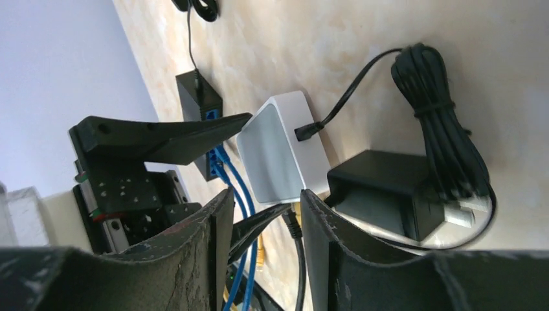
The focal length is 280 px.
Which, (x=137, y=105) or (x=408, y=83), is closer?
(x=408, y=83)

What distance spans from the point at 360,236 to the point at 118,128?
16.4 centimetres

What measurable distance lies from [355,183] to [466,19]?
0.249 feet

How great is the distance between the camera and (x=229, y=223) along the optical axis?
131 millimetres

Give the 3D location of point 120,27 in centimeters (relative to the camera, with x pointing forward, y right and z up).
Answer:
(67.5, -37.6, 31.6)

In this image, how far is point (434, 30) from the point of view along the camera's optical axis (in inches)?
4.34

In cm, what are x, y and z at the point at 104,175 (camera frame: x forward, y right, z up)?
(17.0, -10.4, -1.1)

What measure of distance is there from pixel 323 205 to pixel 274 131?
0.270ft

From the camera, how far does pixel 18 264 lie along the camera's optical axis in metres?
0.033

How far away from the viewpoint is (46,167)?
2.088 feet

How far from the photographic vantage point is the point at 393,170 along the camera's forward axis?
0.414ft

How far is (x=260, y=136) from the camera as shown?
0.210 meters

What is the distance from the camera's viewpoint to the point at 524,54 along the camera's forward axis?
0.091 metres

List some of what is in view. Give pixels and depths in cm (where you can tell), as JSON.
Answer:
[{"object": "coiled black cable", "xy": [439, 130]}, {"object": "switch", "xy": [285, 152], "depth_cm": 18.2}, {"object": "yellow plug", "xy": [296, 208]}, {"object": "black power adapter", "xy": [388, 194], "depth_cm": 11.6}, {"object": "black box", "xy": [201, 107], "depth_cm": 30.3}]

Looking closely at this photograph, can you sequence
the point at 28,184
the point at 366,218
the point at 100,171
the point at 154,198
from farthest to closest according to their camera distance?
1. the point at 28,184
2. the point at 154,198
3. the point at 100,171
4. the point at 366,218

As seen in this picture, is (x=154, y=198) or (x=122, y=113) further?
(x=122, y=113)

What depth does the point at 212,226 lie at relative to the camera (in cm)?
9.6

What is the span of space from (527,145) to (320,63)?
0.107 m
